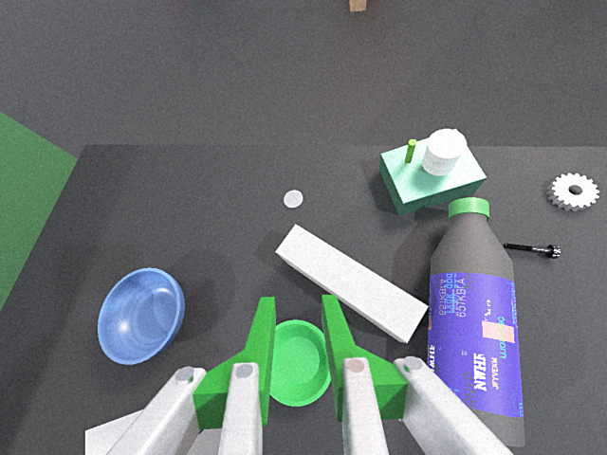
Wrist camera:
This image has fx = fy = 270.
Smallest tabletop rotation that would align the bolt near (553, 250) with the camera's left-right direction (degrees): 12 deg
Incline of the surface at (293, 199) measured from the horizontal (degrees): 0 deg
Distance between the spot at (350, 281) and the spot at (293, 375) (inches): 4.0 inches
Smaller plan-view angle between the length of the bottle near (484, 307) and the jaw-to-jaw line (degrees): 77 deg
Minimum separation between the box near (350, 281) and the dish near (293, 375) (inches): 1.2 inches
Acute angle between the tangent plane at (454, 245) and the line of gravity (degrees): 44 deg
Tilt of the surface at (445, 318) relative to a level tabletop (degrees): 50 deg
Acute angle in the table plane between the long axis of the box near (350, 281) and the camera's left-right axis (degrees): 36 deg
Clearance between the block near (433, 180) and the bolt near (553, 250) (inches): 2.2 inches
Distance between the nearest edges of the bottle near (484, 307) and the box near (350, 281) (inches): 0.2 inches
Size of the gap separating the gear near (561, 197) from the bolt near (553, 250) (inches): 1.6 inches
